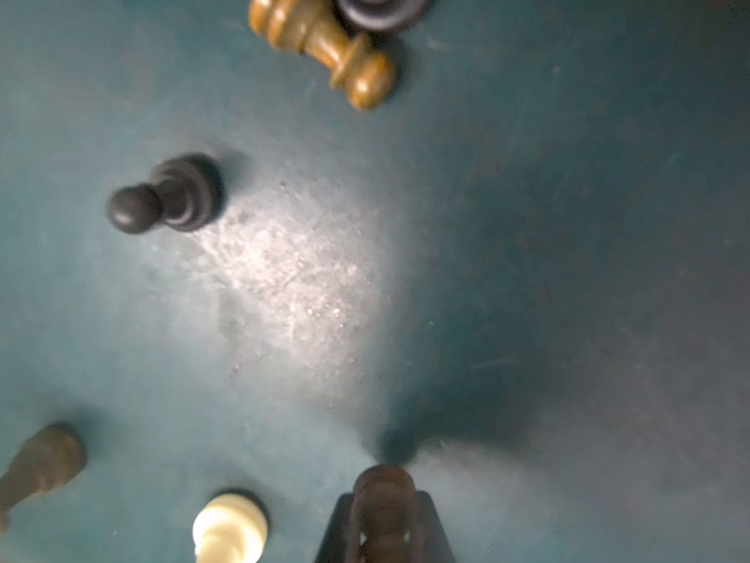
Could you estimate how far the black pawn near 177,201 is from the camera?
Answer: Approx. 9.6 centimeters.
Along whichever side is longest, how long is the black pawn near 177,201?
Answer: Approx. 2.6 centimeters.
